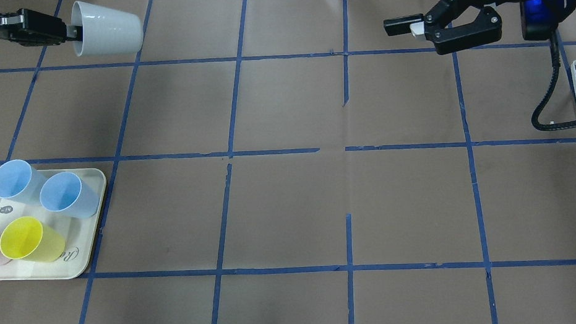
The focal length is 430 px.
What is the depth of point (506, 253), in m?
0.780
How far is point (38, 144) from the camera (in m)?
0.931
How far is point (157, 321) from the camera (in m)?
0.766
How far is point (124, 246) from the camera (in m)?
0.828
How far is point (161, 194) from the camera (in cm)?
86.4
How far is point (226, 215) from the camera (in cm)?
83.8
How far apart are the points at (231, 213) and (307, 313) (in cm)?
23.9
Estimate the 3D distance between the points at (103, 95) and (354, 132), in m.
0.575
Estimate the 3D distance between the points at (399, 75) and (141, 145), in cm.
57.4
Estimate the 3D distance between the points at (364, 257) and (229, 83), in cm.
48.5
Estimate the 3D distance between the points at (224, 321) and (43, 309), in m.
0.337
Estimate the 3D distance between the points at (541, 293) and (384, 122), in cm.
42.8
